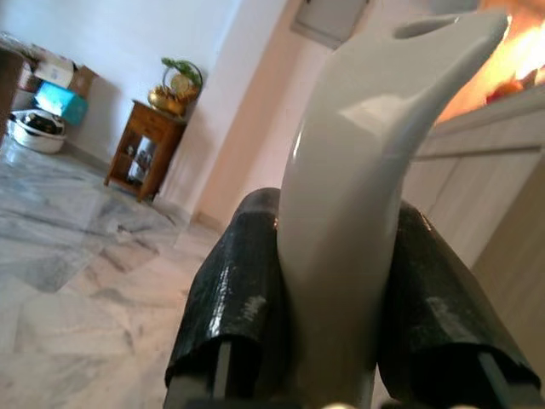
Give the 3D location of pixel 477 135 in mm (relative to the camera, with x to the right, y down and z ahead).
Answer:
(554, -169, 931)

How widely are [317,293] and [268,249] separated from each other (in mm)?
12

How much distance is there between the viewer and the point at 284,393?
2.63 inches

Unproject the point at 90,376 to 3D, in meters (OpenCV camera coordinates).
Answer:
(-0.554, 0.538, 1.028)

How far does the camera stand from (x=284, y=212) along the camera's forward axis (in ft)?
0.199

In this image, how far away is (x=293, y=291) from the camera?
0.062 metres

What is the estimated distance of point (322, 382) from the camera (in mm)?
65

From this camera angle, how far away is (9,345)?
3.305ft

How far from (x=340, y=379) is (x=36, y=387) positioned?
3.882 feet

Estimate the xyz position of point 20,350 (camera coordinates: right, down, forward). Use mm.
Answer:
(-747, 450, 1005)

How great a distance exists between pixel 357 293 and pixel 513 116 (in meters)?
1.001

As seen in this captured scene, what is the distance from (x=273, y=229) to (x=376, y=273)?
21 millimetres

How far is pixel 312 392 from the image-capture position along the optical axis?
0.066m

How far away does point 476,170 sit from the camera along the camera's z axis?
86.3 cm

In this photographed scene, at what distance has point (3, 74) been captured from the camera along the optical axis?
0.836 m

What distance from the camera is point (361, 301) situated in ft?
0.197

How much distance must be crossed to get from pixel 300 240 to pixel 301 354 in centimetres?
2.3

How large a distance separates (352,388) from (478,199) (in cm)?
88.0
